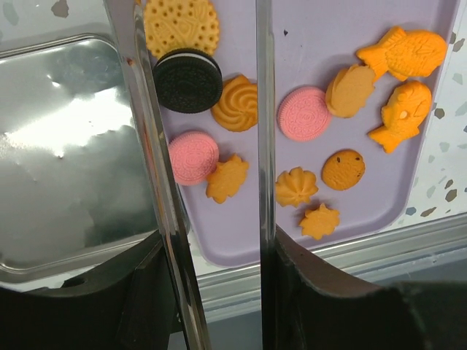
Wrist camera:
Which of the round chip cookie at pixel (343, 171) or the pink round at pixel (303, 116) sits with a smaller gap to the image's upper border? the pink round
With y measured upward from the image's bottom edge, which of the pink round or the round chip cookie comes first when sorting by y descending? the pink round
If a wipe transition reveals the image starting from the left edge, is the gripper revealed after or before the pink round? before
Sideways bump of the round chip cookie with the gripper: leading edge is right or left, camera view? right
